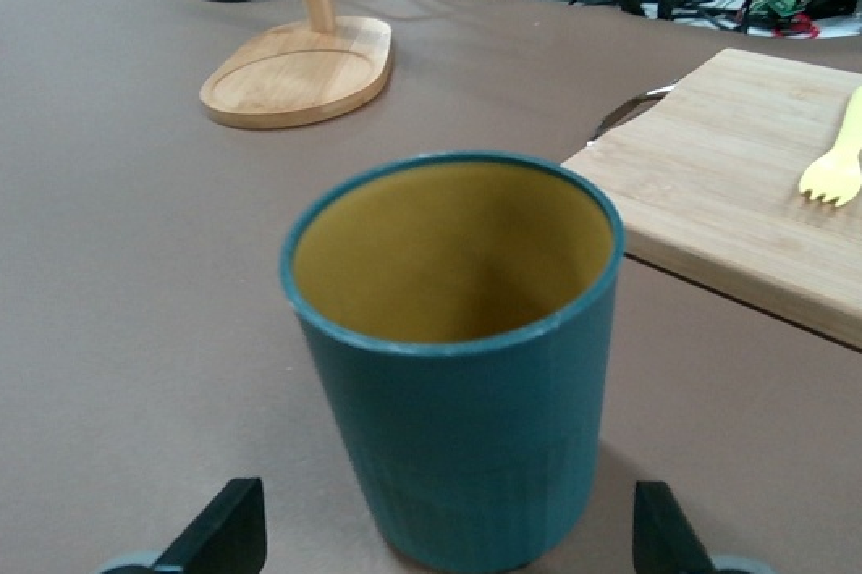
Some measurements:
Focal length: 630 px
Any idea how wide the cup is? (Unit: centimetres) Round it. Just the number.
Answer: 7
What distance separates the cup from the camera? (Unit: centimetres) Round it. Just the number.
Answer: 12
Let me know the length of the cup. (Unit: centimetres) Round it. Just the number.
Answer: 12
